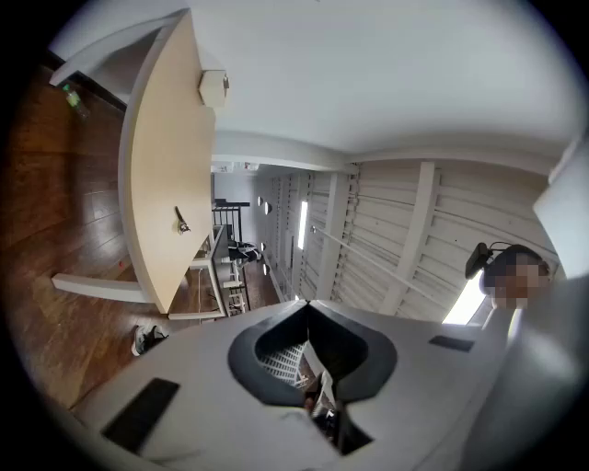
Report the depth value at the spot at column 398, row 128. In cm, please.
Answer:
~78.5 cm.
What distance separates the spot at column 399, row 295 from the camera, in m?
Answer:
~1.427 m.
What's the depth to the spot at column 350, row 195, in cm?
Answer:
~242.9 cm.
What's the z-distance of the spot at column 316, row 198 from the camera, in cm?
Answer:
~360.0 cm.
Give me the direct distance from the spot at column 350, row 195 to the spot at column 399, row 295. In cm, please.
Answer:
~181.6 cm.
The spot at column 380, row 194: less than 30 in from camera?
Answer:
No.
